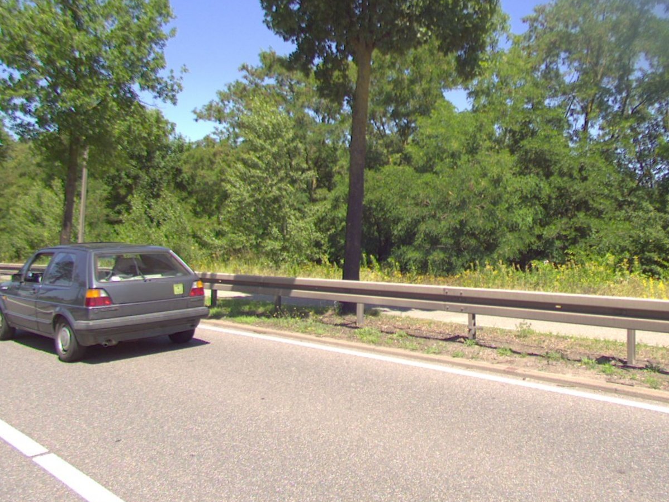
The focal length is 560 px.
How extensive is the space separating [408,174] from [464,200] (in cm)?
281

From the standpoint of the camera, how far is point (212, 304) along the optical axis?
21.1 feet

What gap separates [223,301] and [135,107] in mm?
11922

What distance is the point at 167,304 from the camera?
609 centimetres

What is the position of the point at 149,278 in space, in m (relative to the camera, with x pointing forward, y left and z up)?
(6.55, 2.03, -0.29)

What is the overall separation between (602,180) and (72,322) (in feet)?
52.2

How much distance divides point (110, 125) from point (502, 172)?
13384 mm

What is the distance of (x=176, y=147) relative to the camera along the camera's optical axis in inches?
1780

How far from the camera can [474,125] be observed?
20681 mm

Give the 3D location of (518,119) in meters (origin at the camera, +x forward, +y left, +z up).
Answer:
(18.80, -6.48, 4.48)

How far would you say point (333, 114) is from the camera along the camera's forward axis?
29.5 m

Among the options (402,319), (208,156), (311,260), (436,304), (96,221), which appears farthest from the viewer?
(96,221)

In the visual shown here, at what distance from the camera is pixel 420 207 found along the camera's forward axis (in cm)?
1788

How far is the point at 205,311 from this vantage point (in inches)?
253

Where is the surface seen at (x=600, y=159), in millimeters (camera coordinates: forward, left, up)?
(18384, -9277, 3106)

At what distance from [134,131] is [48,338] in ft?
32.9

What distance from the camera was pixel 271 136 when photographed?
2258 centimetres

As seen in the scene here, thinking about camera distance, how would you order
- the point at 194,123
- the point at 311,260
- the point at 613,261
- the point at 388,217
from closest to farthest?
the point at 613,261 → the point at 388,217 → the point at 311,260 → the point at 194,123

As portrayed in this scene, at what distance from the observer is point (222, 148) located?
108 ft

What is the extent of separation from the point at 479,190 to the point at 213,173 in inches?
894

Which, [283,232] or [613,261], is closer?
[613,261]

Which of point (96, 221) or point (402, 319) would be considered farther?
point (96, 221)

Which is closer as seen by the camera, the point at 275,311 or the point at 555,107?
the point at 275,311
